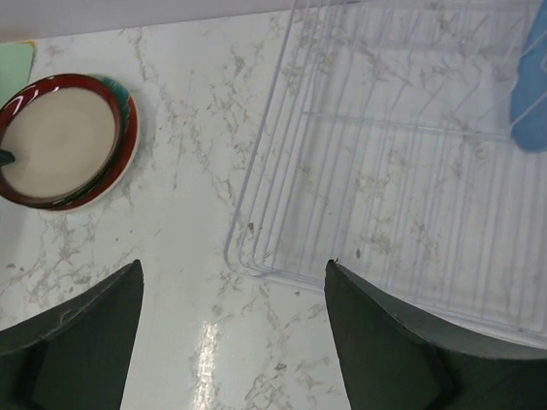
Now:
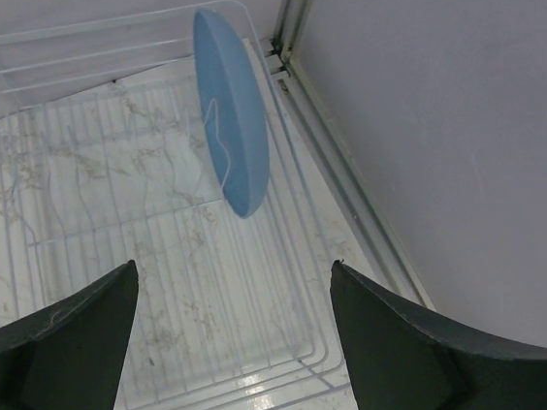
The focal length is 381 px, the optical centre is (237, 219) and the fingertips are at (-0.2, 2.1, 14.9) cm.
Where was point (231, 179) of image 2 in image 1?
[530, 119]
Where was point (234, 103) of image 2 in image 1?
out of view
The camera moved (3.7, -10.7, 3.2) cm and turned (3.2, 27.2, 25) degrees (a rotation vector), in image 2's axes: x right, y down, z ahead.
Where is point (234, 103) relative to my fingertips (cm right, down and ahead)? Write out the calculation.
Same point in image 1: out of view, so can't triangulate
Depth by eye ≈ 28.6 cm
Right of the camera = (x - centre x) × depth / focal length = (234 - 237) × 28.6 / 381 = -0.2 cm
Down from the camera = (y - centre y) × depth / focal length = (103 - 219) × 28.6 / 381 = -8.7 cm
From the fingertips = (right, down, depth) - fingertips = (-0.2, -8.7, 28.6) - (-0.2, 2.1, 14.9) = (0.0, -10.8, 13.7) cm
Between the fingers? no
